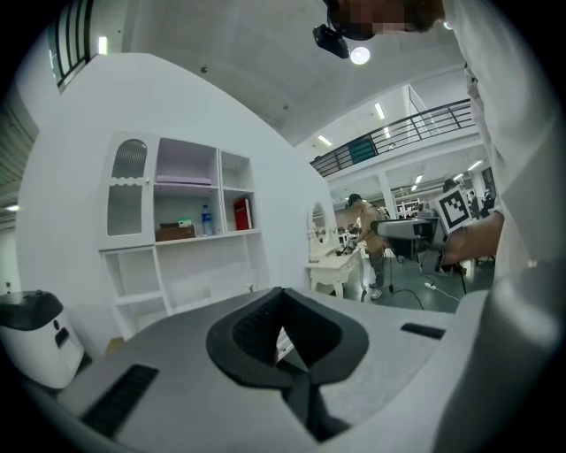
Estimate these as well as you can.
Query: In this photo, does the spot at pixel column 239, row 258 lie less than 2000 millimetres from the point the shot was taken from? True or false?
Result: true
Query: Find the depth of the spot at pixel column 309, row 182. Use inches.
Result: 84.8
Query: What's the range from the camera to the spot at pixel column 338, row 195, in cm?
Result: 474.0
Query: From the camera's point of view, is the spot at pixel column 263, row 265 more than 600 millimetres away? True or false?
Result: true
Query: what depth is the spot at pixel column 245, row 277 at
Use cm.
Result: 106.7
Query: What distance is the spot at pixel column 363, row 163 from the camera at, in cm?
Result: 371.4
